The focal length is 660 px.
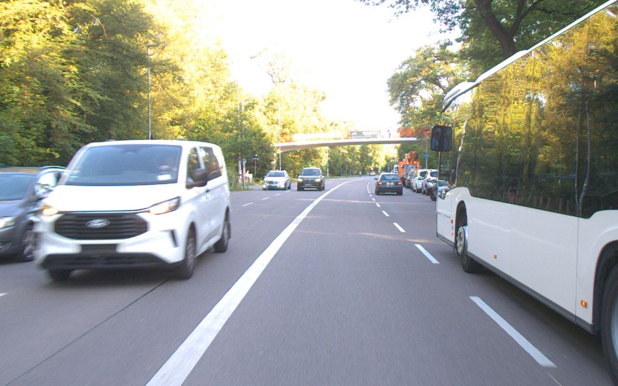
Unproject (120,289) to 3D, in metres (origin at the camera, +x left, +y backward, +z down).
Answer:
(2.44, -8.83, 1.18)

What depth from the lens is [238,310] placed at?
24.0 feet

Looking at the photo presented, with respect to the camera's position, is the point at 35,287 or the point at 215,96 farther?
the point at 215,96

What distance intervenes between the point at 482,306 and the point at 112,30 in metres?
27.6

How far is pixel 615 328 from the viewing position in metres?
4.77

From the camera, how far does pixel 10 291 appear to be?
8.85 meters

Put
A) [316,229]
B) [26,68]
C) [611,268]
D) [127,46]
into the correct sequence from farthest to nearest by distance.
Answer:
1. [127,46]
2. [26,68]
3. [316,229]
4. [611,268]

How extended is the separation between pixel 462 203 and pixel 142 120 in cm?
2950

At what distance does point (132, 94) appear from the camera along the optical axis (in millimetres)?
37868

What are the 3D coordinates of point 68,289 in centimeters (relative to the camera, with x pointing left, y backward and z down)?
(310, -883, 118)

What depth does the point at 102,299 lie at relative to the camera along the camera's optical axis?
8.16 metres

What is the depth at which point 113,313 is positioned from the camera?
7.23 meters

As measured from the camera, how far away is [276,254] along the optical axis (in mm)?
12355

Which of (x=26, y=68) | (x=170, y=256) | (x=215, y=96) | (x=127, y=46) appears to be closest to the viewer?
(x=170, y=256)

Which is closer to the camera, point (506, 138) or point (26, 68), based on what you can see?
point (506, 138)

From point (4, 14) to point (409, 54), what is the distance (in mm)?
53874

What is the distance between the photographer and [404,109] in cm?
7692

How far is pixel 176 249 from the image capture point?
9.65m

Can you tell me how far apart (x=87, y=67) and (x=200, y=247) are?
22280 mm

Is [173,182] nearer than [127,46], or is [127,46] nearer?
[173,182]

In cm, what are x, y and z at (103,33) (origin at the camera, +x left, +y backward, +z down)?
(1016, -3342, -757)

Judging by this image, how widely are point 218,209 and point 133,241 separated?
226 centimetres

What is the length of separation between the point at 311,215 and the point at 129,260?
45.3 feet
